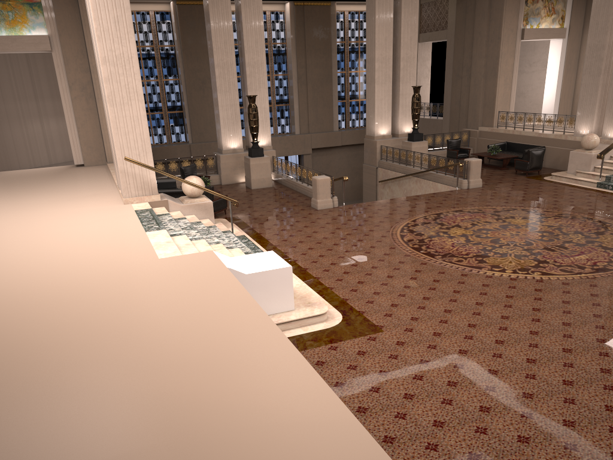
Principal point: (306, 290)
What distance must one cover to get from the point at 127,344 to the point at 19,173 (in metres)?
13.1

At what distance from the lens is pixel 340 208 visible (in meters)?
13.9

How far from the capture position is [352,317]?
7609 millimetres

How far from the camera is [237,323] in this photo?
17.5 ft

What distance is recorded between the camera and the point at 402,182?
60.2 ft

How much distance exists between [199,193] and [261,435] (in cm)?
875

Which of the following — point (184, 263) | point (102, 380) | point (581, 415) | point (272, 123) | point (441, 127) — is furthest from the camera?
point (272, 123)

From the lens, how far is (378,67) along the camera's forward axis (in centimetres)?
1876

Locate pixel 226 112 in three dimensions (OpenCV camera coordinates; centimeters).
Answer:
(-262, -584, 1728)

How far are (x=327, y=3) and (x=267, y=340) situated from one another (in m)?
23.2

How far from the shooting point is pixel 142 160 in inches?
422

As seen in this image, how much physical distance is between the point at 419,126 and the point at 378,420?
884 inches

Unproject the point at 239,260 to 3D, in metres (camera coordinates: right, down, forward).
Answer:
(-0.97, -0.43, 7.65)

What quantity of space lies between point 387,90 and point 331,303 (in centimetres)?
1359

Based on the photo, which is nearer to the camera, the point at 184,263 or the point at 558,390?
the point at 558,390

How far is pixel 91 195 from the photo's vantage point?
11.9 m

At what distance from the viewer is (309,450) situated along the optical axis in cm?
347

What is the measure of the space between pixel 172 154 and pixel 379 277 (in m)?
16.9

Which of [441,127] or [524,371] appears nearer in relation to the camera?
[524,371]

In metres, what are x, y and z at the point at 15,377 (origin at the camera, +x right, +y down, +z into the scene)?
(-2.49, 0.74, 4.52)

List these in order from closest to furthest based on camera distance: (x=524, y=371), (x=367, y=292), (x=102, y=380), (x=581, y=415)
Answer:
(x=102, y=380), (x=581, y=415), (x=524, y=371), (x=367, y=292)

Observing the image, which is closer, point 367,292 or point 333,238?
point 367,292

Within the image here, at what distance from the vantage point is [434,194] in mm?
14910
